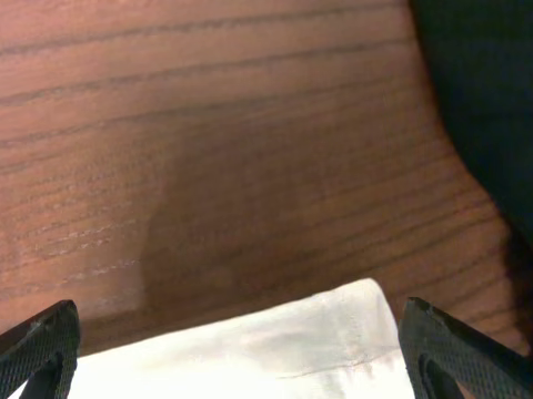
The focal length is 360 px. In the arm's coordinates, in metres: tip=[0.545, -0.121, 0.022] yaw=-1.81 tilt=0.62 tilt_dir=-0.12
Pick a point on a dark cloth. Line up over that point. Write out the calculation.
Dark cloth: pixel (518, 132)
Spot straight below the gripper: (243, 315)
Error right in the picture ≈ 0.088 m
Error up in the picture ≈ 0.060 m
Picture right, in the arm's axes = (cos(yaw), sin(yaw)) = (cos(-1.81), sin(-1.81)) = (-0.237, -0.972)
Picture up, in the arm's axes = (-sin(yaw), cos(yaw)) = (0.972, -0.237)
Move = error right · picture right + error up · picture up = 0.088 · (-0.237, -0.972) + 0.060 · (0.972, -0.237) = (0.037, -0.100) m
Goal = tip + move = (0.545, -0.121) + (0.037, -0.100) = (0.582, -0.221) m
Distance to move = √(0.037² + (-0.100)²) = 0.107 m
Already lined up (within 0.02 m)? 0.107 ≥ 0.02, so no
